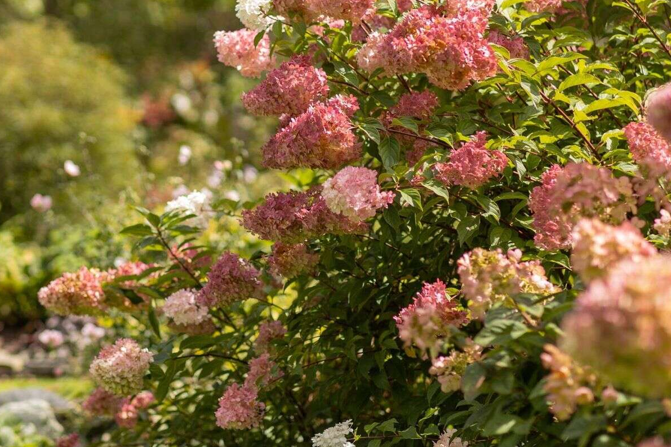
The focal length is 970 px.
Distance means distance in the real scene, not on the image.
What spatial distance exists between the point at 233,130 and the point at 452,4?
11745 mm

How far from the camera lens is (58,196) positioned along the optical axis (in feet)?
28.7

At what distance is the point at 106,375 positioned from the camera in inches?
110

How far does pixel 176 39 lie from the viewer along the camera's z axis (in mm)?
16258

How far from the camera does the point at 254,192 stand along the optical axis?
6277 millimetres

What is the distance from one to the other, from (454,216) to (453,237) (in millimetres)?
177

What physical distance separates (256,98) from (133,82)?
43.6 feet

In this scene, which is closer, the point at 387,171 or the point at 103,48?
the point at 387,171

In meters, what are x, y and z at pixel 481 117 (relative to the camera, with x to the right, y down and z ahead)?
(0.41, -0.30, 2.73)

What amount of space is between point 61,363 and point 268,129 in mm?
5068

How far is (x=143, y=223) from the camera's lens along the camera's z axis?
10.1 ft

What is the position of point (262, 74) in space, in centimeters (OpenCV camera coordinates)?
(-24, -48, 308)

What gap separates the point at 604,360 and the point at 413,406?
1.37 meters

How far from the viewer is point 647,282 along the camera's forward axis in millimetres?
1212

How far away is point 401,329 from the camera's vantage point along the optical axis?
196 cm

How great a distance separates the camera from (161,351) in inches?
114

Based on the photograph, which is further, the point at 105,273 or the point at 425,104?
the point at 105,273

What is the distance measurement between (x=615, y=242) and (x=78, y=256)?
535 cm

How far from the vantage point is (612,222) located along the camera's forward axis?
1881mm

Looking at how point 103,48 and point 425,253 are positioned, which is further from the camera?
point 103,48

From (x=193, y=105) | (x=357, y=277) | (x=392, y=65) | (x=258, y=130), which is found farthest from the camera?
(x=193, y=105)

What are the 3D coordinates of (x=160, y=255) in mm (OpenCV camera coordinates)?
(-616, 114, 3376)

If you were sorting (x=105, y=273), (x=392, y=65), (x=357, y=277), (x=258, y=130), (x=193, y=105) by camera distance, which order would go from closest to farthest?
(x=392, y=65) < (x=357, y=277) < (x=105, y=273) < (x=258, y=130) < (x=193, y=105)
